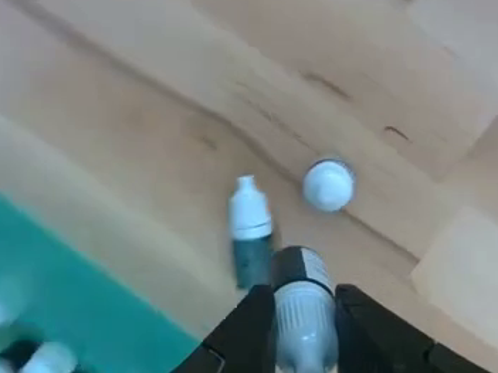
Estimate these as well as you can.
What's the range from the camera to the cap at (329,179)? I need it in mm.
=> 161 millimetres
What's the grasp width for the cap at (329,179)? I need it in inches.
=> 0.7 inches
